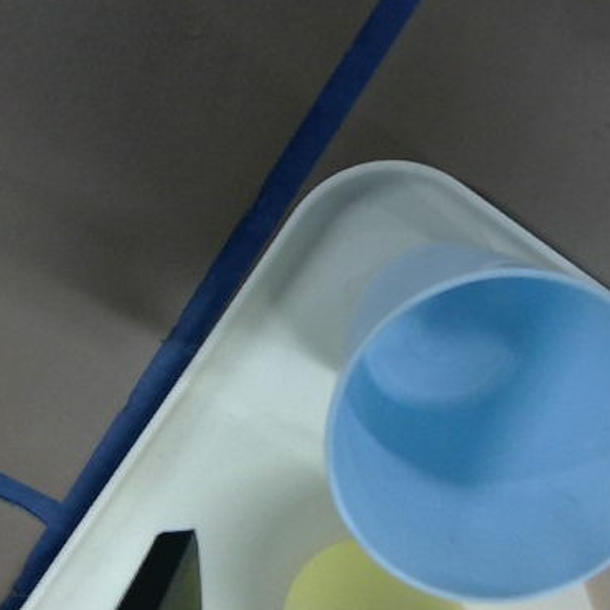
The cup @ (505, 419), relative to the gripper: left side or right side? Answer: right
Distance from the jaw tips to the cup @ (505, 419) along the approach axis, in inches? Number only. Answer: 2.7
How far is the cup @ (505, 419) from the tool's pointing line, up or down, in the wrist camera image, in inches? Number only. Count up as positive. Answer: +0.2
